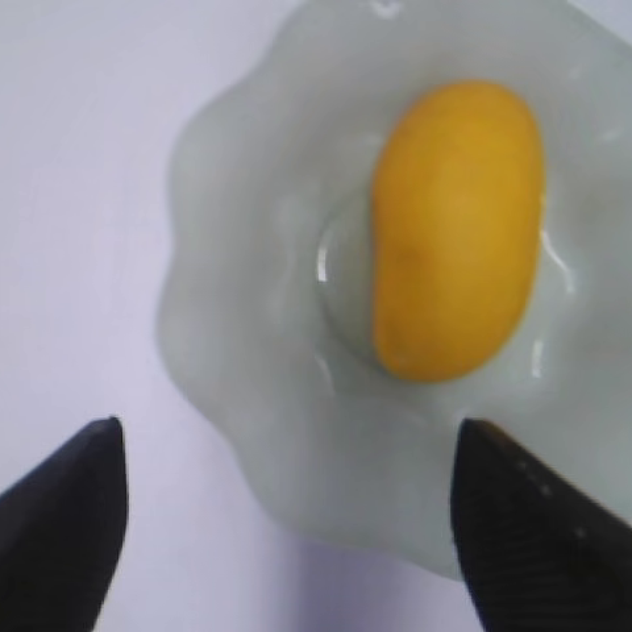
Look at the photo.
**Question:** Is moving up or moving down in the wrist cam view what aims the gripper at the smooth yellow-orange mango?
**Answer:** up

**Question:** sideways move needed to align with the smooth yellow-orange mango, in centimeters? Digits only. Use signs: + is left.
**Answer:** -6.4

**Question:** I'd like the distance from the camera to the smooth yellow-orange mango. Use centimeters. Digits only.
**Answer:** 23.6

